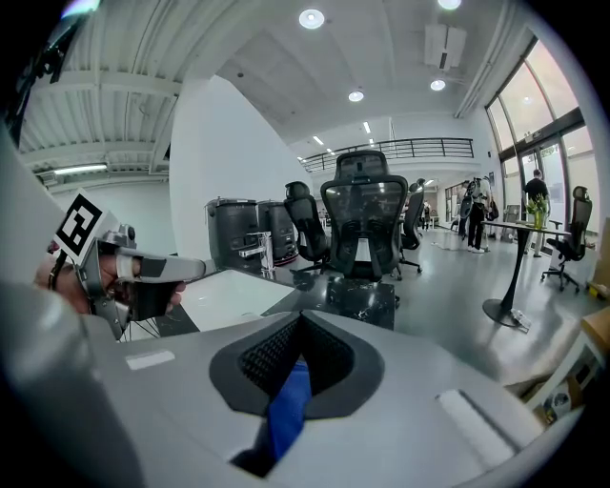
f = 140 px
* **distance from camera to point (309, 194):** 123.2 centimetres.
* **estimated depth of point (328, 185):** 84.5 centimetres.
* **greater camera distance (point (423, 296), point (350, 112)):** Point (350, 112).
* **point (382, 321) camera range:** 26.4 centimetres.
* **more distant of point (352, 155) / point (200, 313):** Point (352, 155).
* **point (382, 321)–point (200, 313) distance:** 45.8 centimetres.
